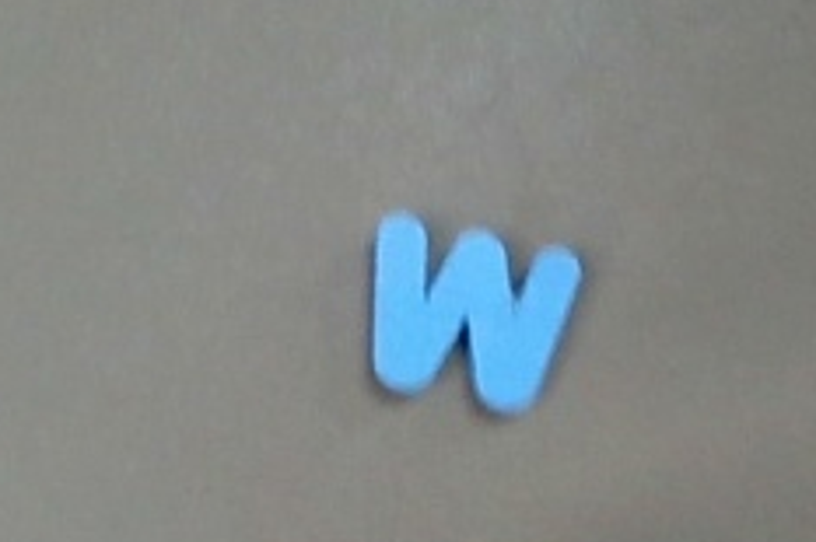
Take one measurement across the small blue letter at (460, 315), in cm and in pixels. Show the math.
Real size ≈ 3.5 cm
Endpoints: (372, 296), (560, 338)
Size in the image = √((560 − 372)² + (338 − 296)²) = 193 px
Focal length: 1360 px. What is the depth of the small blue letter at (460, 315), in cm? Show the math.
Depth = focal length × real size / size in the image = 1360 × 3.5 / 193 = 24.7 cm
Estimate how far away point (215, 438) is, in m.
0.25
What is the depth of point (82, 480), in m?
0.24
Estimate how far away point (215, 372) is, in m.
0.25
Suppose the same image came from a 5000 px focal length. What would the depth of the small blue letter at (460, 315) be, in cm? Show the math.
Depth = focal length × real size / size in the image = 5000 × 3.5 / 193 = 90.7 cm
